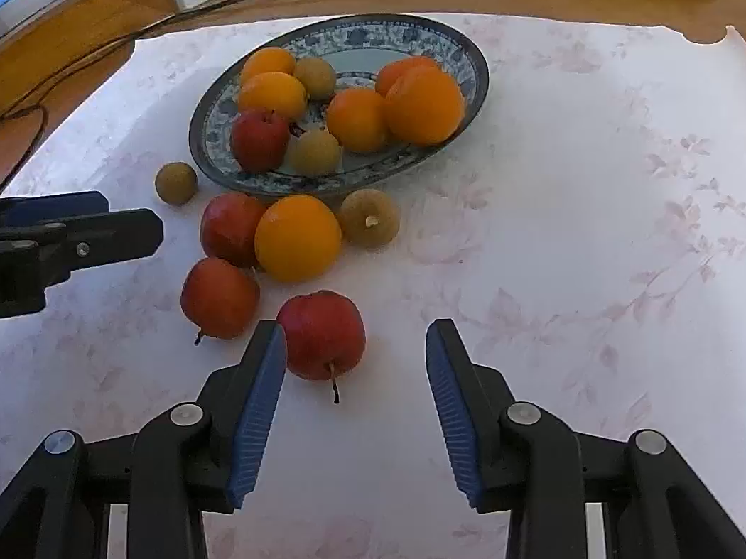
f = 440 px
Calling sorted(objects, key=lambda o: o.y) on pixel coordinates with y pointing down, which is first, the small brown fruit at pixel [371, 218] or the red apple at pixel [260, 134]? the red apple
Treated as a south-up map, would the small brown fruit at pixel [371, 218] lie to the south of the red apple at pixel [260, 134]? no
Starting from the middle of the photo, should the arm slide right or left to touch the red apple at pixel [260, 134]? left
